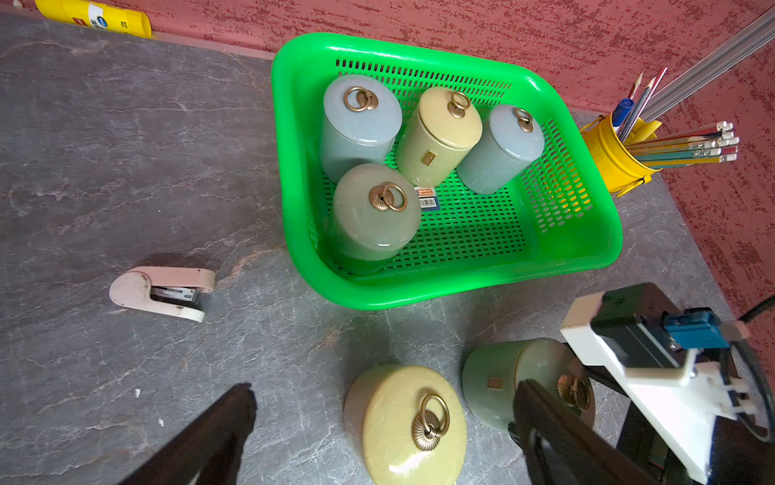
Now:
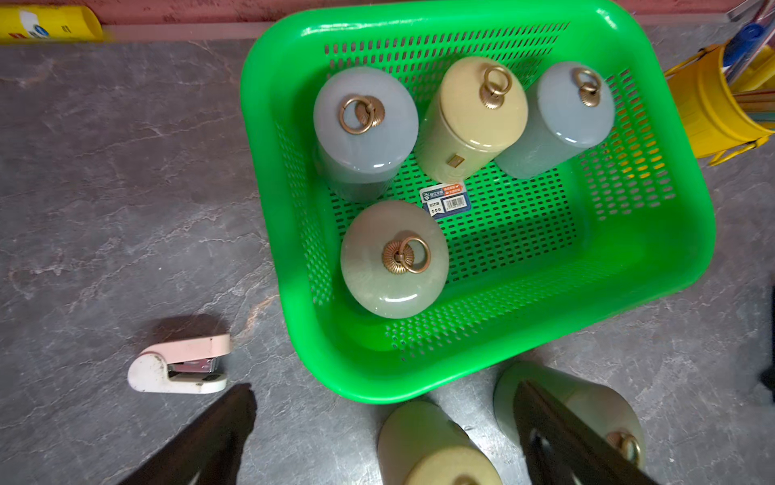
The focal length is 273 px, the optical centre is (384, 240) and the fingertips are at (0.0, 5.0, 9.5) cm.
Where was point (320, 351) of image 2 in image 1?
[313, 259]
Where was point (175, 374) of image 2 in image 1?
[156, 298]
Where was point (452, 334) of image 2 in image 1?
[421, 271]
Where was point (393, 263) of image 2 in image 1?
[377, 201]
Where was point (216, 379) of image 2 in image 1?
[196, 308]
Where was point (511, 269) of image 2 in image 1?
[472, 260]
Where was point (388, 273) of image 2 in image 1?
[373, 208]
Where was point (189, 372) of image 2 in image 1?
[171, 298]
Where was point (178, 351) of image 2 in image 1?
[164, 275]
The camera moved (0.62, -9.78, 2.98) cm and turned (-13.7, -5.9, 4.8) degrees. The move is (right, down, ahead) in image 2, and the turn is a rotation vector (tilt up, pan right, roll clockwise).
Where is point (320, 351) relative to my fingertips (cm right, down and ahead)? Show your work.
Match in image 1: (313, 259)
Lens distortion: small
With the camera's turn undone = (313, 259) rotated by (13.7, 5.9, -4.8) degrees = (341, 198)
Disparity in y = 198 - 351 = -153 px
Pixels from centre = 198 - 240 = -42 px
Depth = (focal length * move down - pixels from centre * move ahead) / disparity = (273 * (-9.78) - (-42) * 2.98) / (-153) = (-2669.94 - (-125.16)) / (-153) = -2544.78 / (-153) = 16.6 cm
Right of the camera ~ -3.9 cm
Down from the camera ~ 6.3 cm
From the fingertips = (right, down, depth) - fingertips = (-3.9, 6.3, 16.6) - (0.0, 5.0, 9.5) = (-3.9, 1.3, 7.1) cm
Between the fingers? no
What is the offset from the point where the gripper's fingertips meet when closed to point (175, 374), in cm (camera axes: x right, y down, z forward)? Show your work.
Match in image 1: (156, 298)
Lens distortion: small
With the camera's turn undone = (156, 298) rotated by (13.7, 5.9, -4.8) degrees = (208, 246)
Disparity in y = 246 - 374 = -128 px
Pixels from centre = 246 - 240 = 6 px
Depth = (focal length * move down - pixels from centre * move ahead) / disparity = (273 * (-9.78) - 6 * 2.98) / (-128) = (-2669.94 - 17.88) / (-128) = -2687.82 / (-128) = 21.0 cm
Right of the camera ~ -16.1 cm
Down from the camera ~ 9.7 cm
From the fingertips = (right, down, depth) - fingertips = (-16.1, 9.7, 21.0) - (0.0, 5.0, 9.5) = (-16.1, 4.7, 11.5) cm
Between the fingers? no
